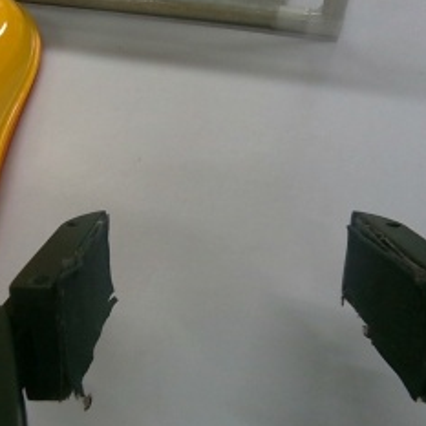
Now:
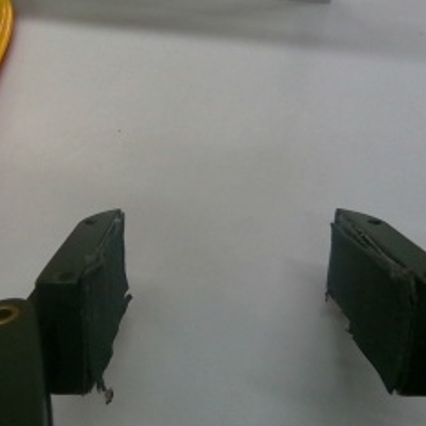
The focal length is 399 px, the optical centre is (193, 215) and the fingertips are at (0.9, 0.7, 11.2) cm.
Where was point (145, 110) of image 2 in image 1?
[164, 139]
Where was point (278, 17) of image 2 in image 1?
[289, 54]
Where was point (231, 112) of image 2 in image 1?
[244, 143]
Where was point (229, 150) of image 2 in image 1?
[242, 178]
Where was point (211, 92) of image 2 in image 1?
[226, 124]
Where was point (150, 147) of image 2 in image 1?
[169, 174]
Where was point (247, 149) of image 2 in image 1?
[260, 176]
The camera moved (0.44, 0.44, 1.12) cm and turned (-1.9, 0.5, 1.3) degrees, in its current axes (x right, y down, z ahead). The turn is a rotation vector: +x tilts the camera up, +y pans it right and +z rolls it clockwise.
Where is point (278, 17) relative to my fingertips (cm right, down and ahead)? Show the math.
In image 1: (289, 54)
Lens distortion: small
Without the rotation = (289, 54) rotated by (1.9, -0.5, -1.3) degrees = (283, 37)
Shift in y = 37 - 17 = 20 px
Pixels from centre = 37 - 215 = -178 px
Depth = (focal length * move down - pixels from centre * move ahead) / shift = (399 * 0.44 - (-178) * 1.12) / 20 = (175.56 - (-199.36)) / 20 = 374.92 / 20 = 18.7 cm
Right of the camera = (x - centre x) * depth / focal length = (278 - 193) * 18.7 / 399 = 4.0 cm
Down from the camera = (y - centre y) * depth / focal length = (17 - 215) * 18.7 / 399 = -9.3 cm
From the fingertips = (right, down, depth) - fingertips = (4.0, -9.3, 18.7) - (0.9, 0.7, 11.2) = (3.1, -10.0, 7.5) cm
Between the fingers? no
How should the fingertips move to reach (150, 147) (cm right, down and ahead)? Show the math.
In image 1: (169, 174)
Lens distortion: small
Without the rotation = (169, 174) rotated by (1.9, -0.5, -1.3) degrees = (164, 161)
Shift in x = 164 - 150 = 14 px
Pixels from centre = 164 - 193 = -29 px
Depth = (focal length * move right - pixels from centre * move ahead) / shift = (399 * 0.44 - (-29) * 1.12) / 14 = (175.56 - (-32.48)) / 14 = 208.04 / 14 = 14.9 cm
Right of the camera = (x - centre x) * depth / focal length = (150 - 193) * 14.9 / 399 = -1.6 cm
Down from the camera = (y - centre y) * depth / focal length = (147 - 215) * 14.9 / 399 = -2.5 cm
From the fingertips = (right, down, depth) - fingertips = (-1.6, -2.5, 14.9) - (0.9, 0.7, 11.2) = (-2.5, -3.2, 3.7) cm
Between the fingers? no
